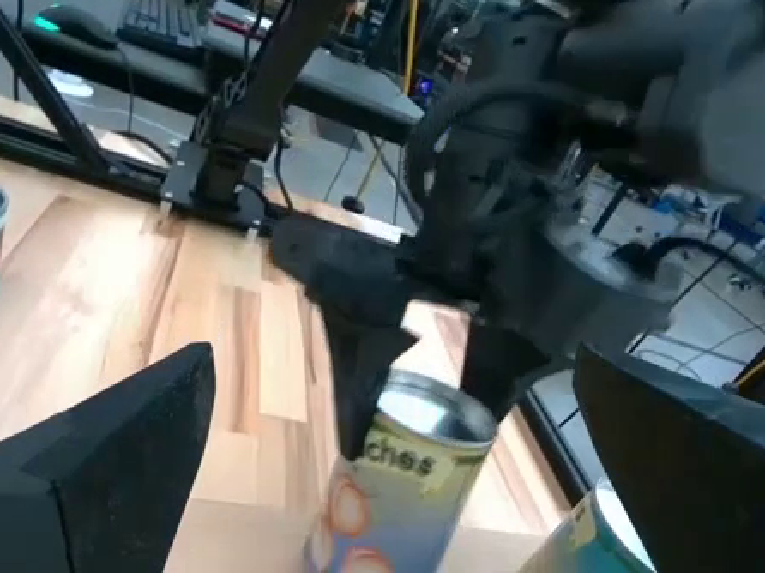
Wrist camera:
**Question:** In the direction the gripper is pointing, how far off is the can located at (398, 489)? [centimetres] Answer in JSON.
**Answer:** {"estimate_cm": 10.1}

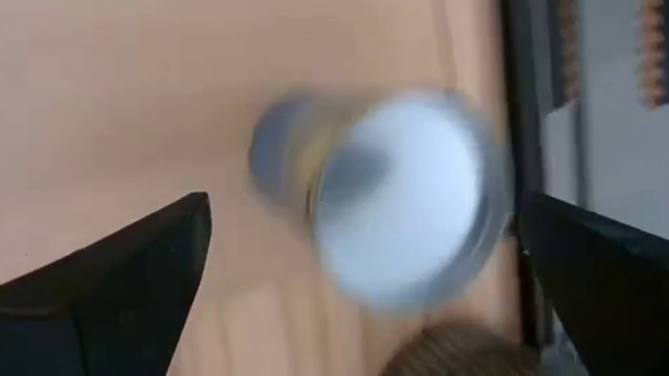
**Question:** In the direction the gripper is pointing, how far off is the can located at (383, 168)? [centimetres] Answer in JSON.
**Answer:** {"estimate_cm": 4.0}

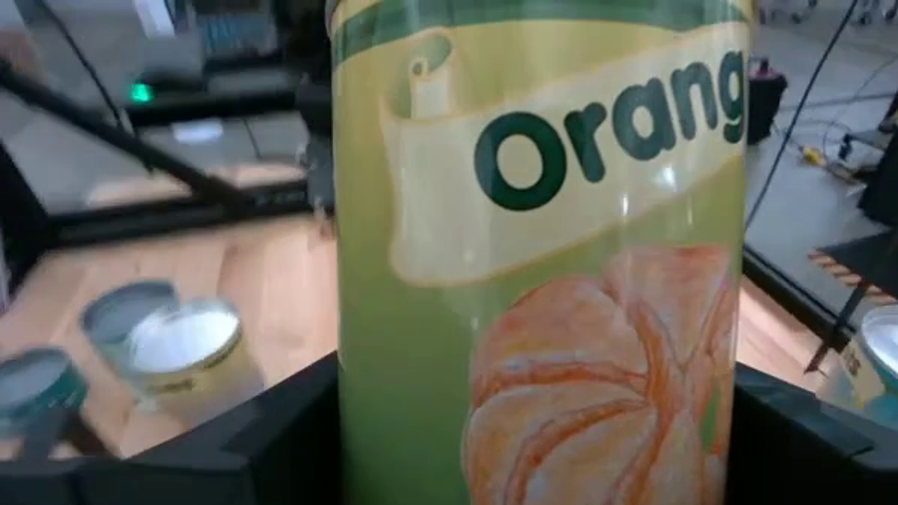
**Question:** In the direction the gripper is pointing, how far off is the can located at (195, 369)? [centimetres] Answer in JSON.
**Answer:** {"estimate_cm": 15.2}

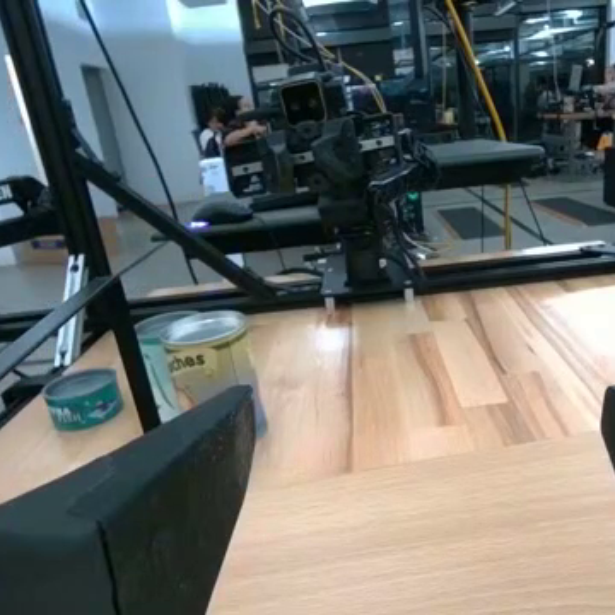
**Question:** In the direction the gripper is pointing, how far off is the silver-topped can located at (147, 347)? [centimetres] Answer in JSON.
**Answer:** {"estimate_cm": 33.4}

